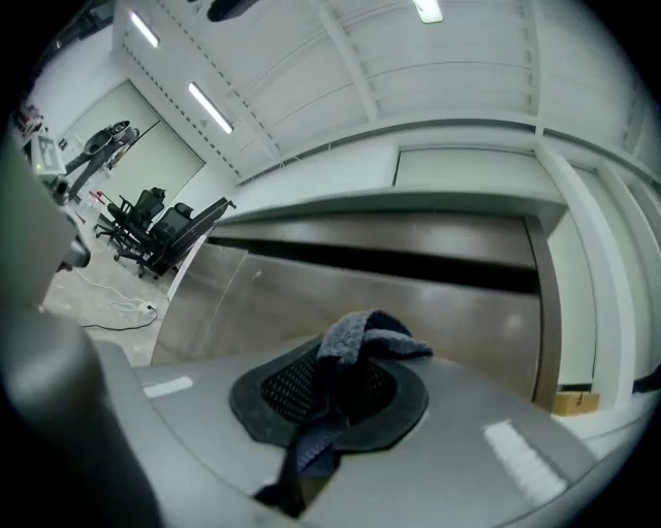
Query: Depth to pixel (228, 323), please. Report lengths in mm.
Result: ~176 millimeters
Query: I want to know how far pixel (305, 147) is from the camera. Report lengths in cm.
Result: ~195.9 centimeters
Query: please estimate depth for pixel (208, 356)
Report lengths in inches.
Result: ~6.3 inches
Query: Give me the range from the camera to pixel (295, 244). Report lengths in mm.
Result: ~195 millimeters
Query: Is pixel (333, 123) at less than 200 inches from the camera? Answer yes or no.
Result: yes
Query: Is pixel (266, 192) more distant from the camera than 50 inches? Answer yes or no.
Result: yes
